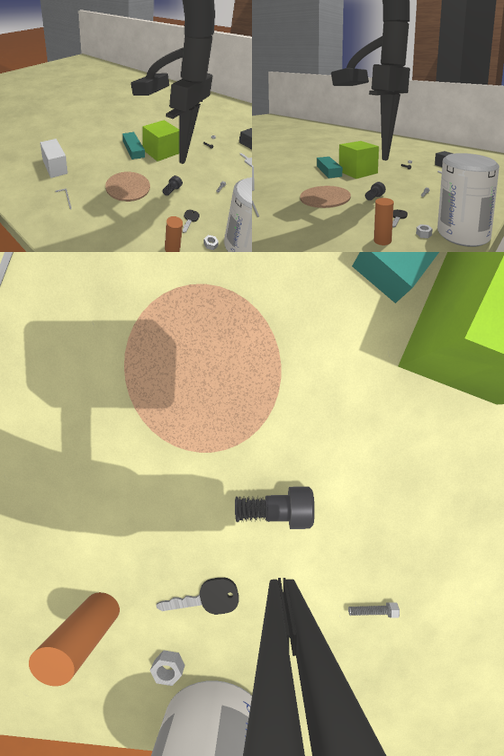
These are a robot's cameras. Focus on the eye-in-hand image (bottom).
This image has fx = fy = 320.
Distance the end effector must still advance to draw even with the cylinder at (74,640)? 0.029 meters.
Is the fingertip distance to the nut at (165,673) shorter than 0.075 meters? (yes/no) No.
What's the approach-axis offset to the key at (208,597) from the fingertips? 0.070 meters.
